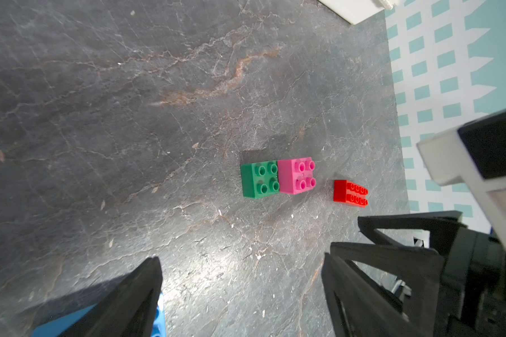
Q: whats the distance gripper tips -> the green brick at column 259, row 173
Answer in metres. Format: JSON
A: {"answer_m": 0.098}
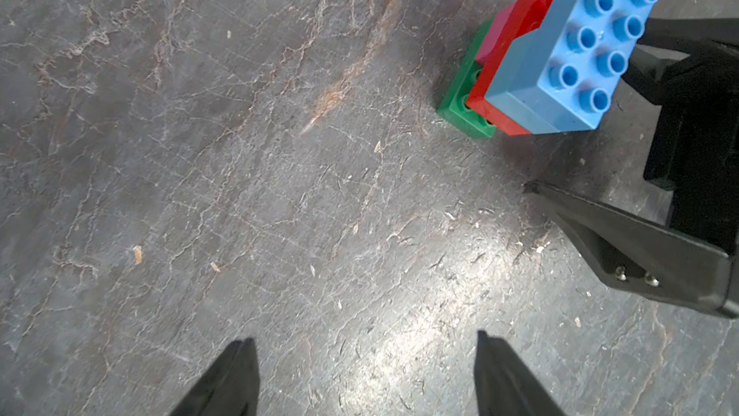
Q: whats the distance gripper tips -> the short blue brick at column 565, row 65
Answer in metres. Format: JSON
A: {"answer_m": 0.123}
